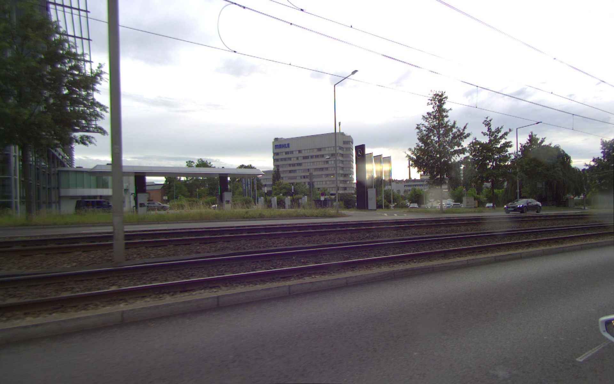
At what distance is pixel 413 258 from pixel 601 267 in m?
3.78

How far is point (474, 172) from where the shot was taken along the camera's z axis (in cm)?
4052

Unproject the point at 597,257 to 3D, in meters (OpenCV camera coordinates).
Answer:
(7.22, 1.51, 7.90)

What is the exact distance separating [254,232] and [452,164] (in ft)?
101

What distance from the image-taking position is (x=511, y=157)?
3987cm

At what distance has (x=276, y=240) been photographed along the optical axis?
9.17 m

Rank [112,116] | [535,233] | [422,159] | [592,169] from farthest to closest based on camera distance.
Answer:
[592,169]
[422,159]
[535,233]
[112,116]

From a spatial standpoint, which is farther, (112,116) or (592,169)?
(592,169)

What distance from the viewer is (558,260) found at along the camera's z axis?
24.4 feet

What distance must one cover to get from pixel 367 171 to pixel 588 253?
125 ft

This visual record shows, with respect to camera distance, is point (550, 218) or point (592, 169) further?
point (592, 169)

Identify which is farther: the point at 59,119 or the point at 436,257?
the point at 59,119

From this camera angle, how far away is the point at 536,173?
4643cm

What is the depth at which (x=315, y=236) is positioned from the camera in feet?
32.9

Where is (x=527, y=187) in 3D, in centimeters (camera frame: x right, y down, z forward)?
(3179, -100, 4596)

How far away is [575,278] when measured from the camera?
5.84 m

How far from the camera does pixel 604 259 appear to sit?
24.8 ft

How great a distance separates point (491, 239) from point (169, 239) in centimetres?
1070

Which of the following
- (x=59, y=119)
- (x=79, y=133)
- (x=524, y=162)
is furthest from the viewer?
(x=524, y=162)

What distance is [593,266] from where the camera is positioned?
6791mm

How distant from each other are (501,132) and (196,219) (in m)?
39.4

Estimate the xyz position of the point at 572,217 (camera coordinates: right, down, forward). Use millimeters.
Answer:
(16293, 1361, 19474)

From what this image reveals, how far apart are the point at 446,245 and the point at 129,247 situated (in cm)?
903
